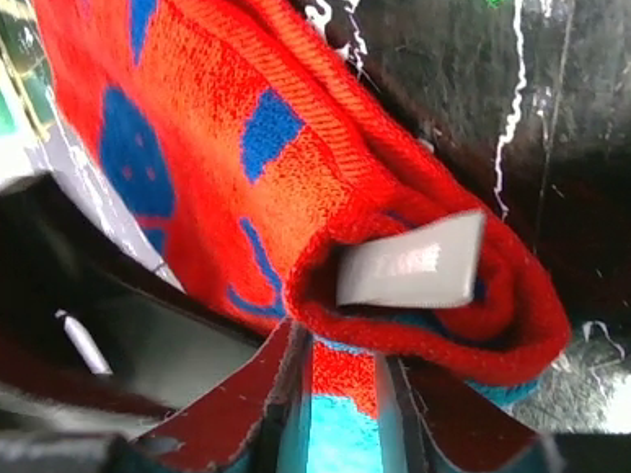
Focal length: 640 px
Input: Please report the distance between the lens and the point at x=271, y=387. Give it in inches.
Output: Somewhere near 4 in.
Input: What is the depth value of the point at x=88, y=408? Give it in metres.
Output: The point at x=88, y=408 sits about 0.16 m away.
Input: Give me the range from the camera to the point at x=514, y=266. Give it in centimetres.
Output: Approximately 11 cm.
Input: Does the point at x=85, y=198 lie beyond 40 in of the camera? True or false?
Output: False.
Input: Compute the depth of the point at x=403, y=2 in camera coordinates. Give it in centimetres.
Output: Around 11 cm.
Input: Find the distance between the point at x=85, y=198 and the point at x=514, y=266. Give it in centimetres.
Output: ~42 cm
